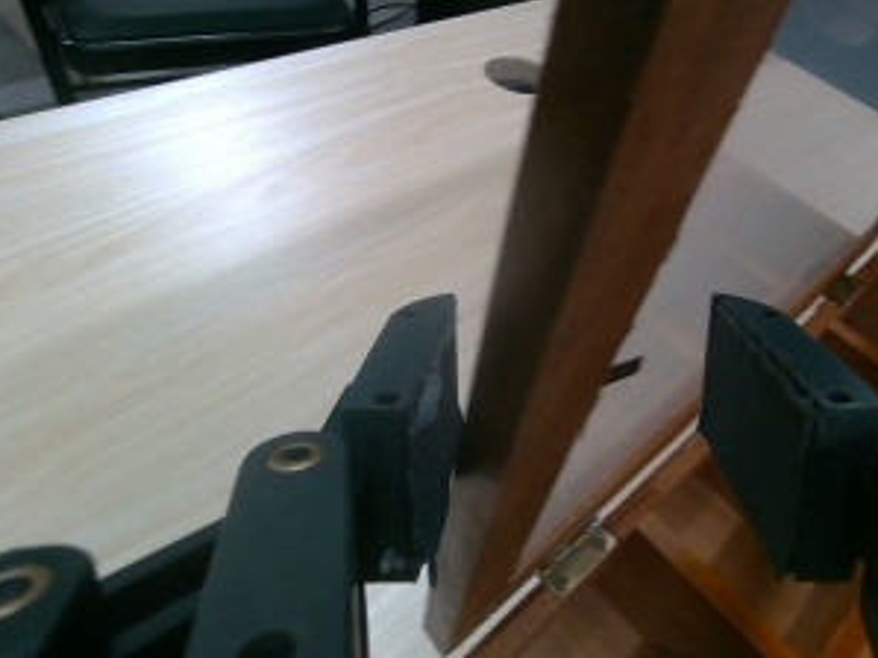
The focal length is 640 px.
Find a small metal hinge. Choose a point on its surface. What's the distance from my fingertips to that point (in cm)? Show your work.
Where the fingertips would meet: pixel (574, 348), depth ≈ 11.4 cm
Small metal hinge: pixel (574, 562), depth ≈ 17.1 cm
Ahead = object depth - fingertip depth = 17.1 - 11.4 = 5.7 cm
Right of the fingertips ≈ 0.5 cm
Down from the fingertips ≈ 6.2 cm
Total distance = √(ahead² + right² + down²) = √(5.7² + 0.5² + 6.2²) = 8.4 cm
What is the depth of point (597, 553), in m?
0.17
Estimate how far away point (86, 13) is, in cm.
80.3
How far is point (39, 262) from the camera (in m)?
0.26
